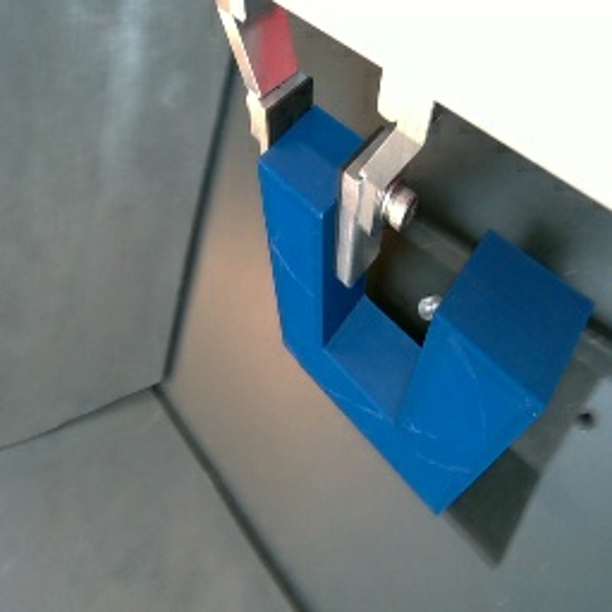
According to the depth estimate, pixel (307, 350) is 180mm from the camera.
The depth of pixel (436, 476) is 147mm.
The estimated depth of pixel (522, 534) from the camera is 186mm.
